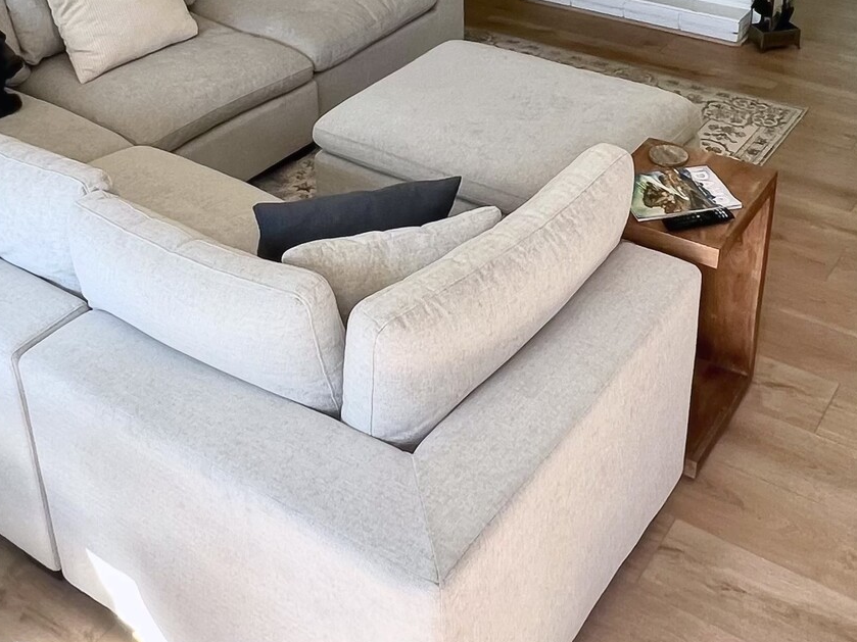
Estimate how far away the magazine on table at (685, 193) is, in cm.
286.7
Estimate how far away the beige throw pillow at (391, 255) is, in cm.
217.8
